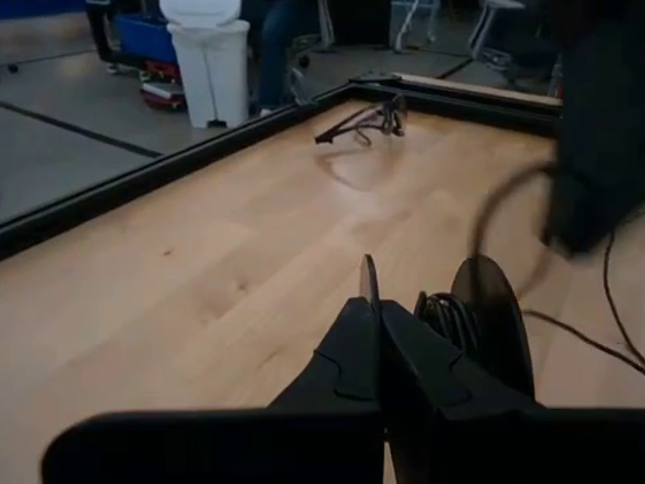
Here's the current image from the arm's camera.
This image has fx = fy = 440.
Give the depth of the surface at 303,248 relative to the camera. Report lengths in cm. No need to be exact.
33 cm.
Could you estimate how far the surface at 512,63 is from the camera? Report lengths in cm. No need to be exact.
266 cm.
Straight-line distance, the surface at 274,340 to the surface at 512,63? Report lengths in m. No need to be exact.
2.93 m.
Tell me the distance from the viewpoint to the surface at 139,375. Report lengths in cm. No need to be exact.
23 cm.
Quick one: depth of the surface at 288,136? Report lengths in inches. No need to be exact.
20 in.
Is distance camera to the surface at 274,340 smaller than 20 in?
Yes.
